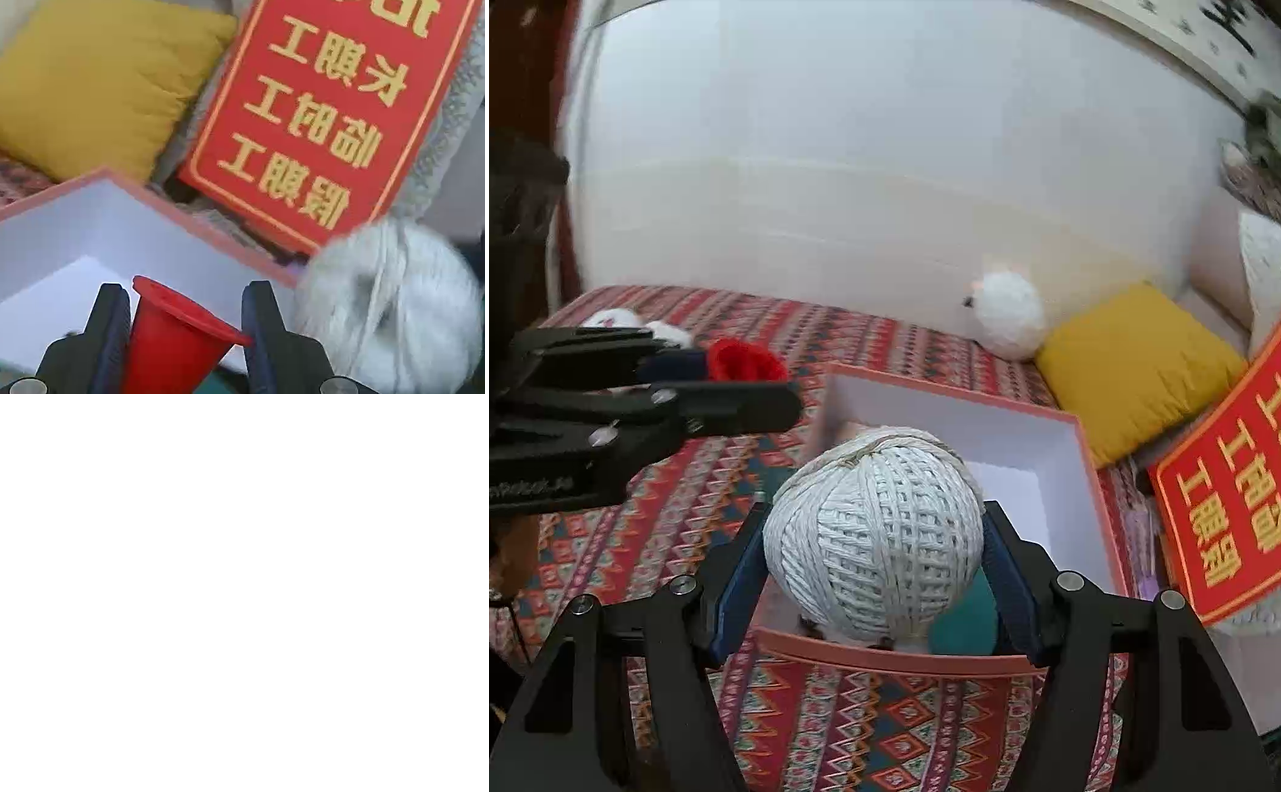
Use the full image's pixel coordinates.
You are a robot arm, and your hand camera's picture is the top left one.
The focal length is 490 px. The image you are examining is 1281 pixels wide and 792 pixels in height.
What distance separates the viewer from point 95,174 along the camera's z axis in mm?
513

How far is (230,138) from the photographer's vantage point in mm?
707

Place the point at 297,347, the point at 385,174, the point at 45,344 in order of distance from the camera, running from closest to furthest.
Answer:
the point at 297,347 → the point at 45,344 → the point at 385,174

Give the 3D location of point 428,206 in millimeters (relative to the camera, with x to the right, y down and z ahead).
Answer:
(262, 15, 661)

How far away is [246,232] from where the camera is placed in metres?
0.701

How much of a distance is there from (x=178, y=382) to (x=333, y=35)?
23.82 inches

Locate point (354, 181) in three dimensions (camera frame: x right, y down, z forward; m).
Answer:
(0.151, -0.020, 0.653)

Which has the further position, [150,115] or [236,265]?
[150,115]

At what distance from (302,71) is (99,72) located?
29.6 cm

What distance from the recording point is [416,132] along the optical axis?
61.3 centimetres

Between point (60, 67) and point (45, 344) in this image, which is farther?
point (60, 67)

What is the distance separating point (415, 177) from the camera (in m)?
0.645

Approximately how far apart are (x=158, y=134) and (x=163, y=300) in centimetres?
62.1

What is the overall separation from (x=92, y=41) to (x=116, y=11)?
67 mm

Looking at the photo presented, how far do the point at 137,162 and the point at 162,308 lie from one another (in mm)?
608

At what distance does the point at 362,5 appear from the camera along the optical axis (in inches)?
23.77

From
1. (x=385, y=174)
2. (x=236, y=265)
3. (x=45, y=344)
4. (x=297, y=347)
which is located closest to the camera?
(x=297, y=347)

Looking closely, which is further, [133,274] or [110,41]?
[110,41]

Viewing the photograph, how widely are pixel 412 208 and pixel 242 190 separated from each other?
244mm

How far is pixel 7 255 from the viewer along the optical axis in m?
0.431

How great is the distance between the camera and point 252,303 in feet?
0.330

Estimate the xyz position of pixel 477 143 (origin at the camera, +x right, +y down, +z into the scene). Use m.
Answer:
(0.335, -0.071, 0.640)

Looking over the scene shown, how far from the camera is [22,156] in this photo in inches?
27.01
